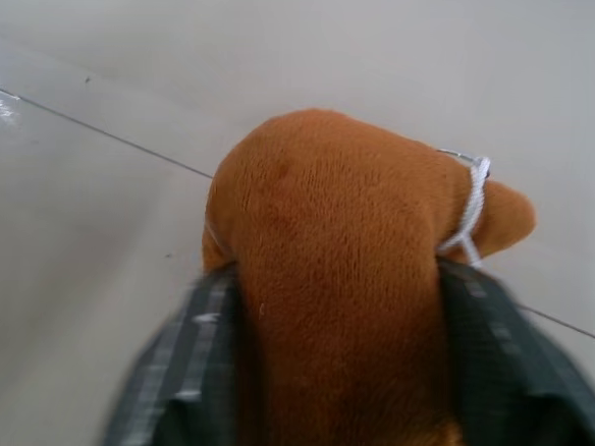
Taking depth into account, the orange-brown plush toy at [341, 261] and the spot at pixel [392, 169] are 2.9 cm apart.
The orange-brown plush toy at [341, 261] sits 8.0 cm from the camera.
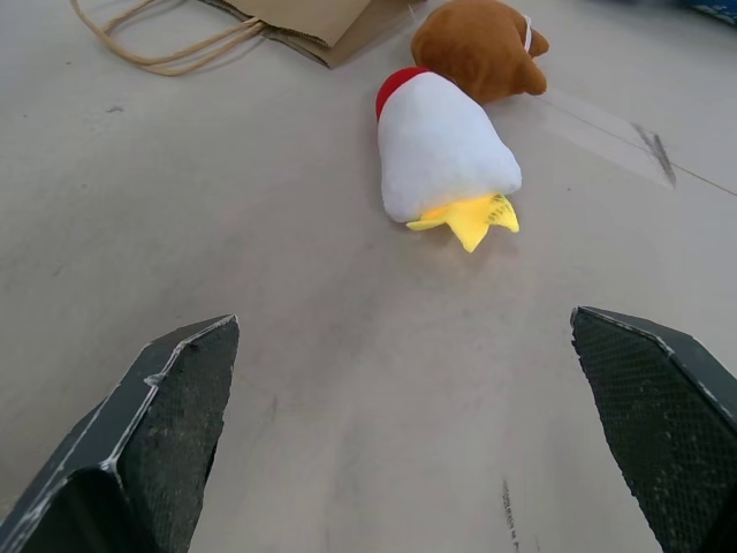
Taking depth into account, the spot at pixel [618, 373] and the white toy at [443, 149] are 17.1 cm apart.
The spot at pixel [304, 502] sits 16.9 cm from the camera.
